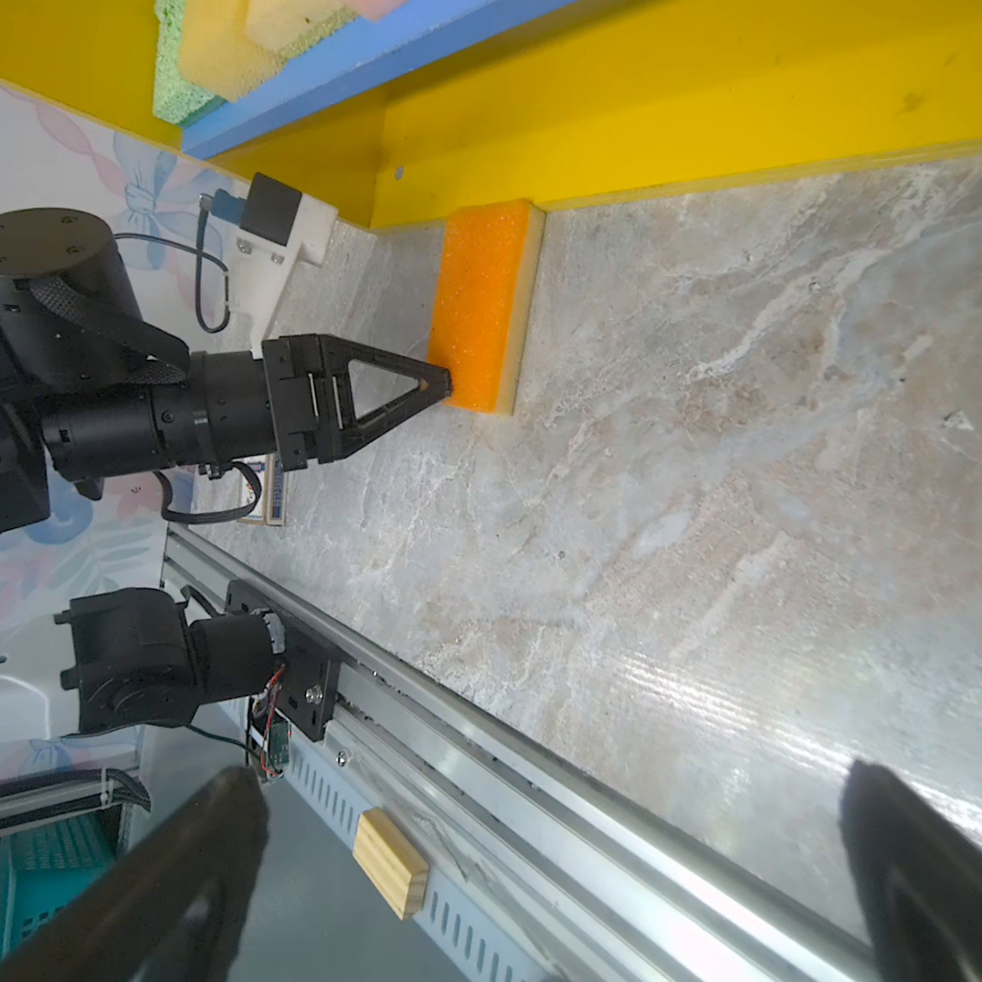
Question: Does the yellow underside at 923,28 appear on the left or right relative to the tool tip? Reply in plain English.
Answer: With the gripper as reference, the yellow underside at 923,28 sits to the right.

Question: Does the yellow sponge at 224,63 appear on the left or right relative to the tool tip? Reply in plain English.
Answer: With the gripper as reference, the yellow sponge at 224,63 sits to the left.

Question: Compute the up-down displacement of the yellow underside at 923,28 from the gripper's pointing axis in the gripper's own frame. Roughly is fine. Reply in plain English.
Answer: The tool-frame vertical offset from the gripper line to the yellow underside at 923,28 comes out to 12 cm up.

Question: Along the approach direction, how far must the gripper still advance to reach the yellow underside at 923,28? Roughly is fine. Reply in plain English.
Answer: The forward distance from the fingertips along the approach axis to the yellow underside at 923,28 is 20 cm.

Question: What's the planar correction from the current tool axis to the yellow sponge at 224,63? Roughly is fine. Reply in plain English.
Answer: In the gripper's own frame, pointing the fingers straight at the yellow sponge at 224,63 calls for a shift of 15 cm left and 11 cm up.

